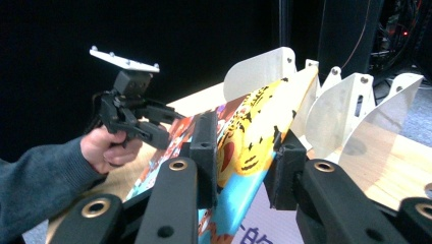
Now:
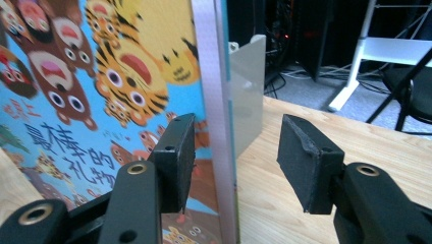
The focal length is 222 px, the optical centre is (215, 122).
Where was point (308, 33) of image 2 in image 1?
out of view
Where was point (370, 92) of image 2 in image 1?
out of view
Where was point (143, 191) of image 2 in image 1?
on the gripper
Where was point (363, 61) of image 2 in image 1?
out of view
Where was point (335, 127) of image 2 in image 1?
out of view
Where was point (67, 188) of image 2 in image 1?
hidden
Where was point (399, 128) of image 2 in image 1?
out of view
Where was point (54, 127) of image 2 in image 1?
hidden
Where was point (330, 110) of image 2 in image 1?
out of view
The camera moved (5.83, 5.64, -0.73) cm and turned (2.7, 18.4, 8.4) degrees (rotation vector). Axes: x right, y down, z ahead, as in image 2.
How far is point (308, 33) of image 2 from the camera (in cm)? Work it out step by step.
Same point in image 1: out of view, so can't triangulate
Depth: about 165.9 cm
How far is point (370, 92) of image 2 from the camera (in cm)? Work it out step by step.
Same point in image 1: out of view, so can't triangulate
Depth: about 160.2 cm
